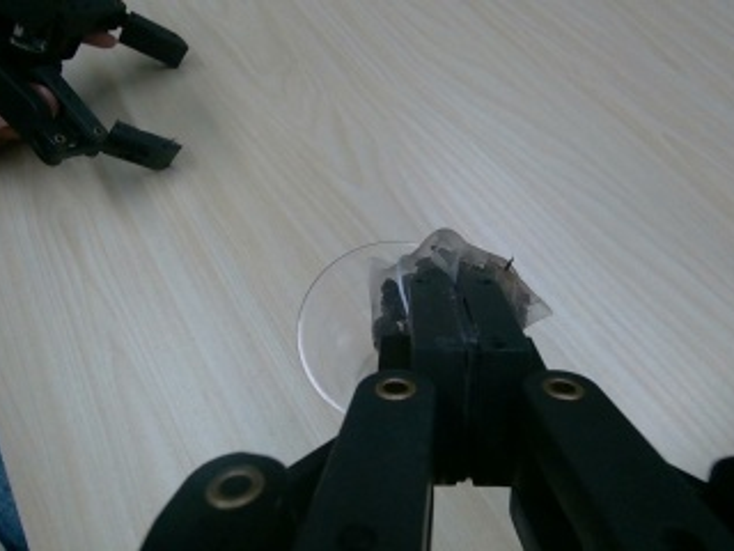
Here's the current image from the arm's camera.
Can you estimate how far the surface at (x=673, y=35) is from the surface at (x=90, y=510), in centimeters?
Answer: 48.5 cm
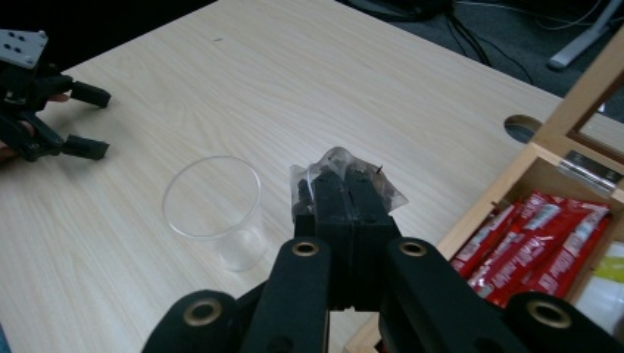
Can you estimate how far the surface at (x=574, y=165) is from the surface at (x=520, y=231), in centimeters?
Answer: 8.8 cm
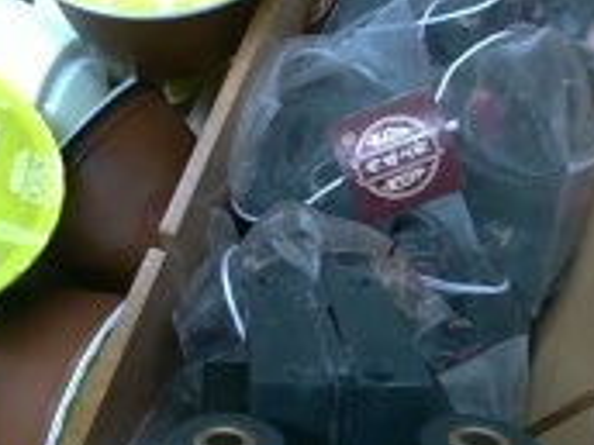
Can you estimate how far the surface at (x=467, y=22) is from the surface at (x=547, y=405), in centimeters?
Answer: 7.6 cm
